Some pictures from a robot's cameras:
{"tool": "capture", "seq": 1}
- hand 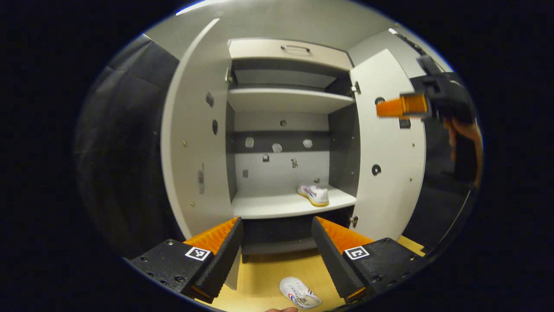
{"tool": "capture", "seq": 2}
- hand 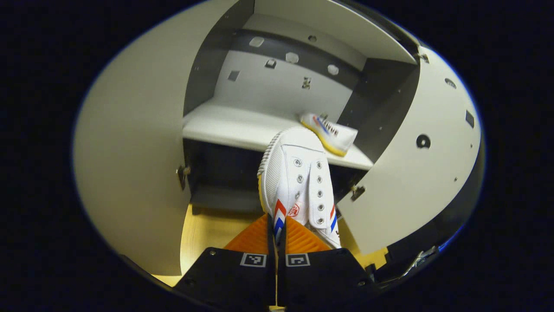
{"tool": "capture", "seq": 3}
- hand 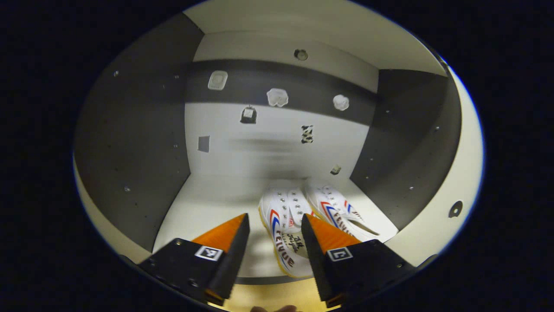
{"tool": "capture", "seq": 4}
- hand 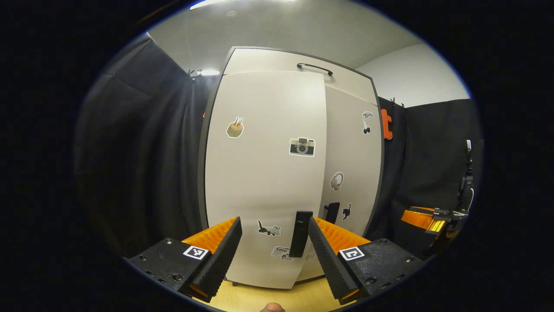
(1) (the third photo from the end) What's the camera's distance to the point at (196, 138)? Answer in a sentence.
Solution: I'd say 24.8 centimetres.
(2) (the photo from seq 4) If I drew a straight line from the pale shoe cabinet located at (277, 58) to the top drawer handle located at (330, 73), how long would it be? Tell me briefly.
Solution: ~17.3 centimetres
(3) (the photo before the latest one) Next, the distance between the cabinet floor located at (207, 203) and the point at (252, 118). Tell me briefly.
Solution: Just about 22.2 centimetres.
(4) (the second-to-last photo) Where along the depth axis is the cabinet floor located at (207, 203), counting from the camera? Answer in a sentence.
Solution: The cabinet floor located at (207, 203) sits about 23.6 centimetres away.
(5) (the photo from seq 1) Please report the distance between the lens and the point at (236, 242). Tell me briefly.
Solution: Maybe 10.6 centimetres.
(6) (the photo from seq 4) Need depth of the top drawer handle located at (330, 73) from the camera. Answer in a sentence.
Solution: It's roughly 33.2 centimetres from the lens.
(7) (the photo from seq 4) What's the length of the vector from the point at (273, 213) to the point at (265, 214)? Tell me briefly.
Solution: Roughly 1.4 centimetres in a straight line.
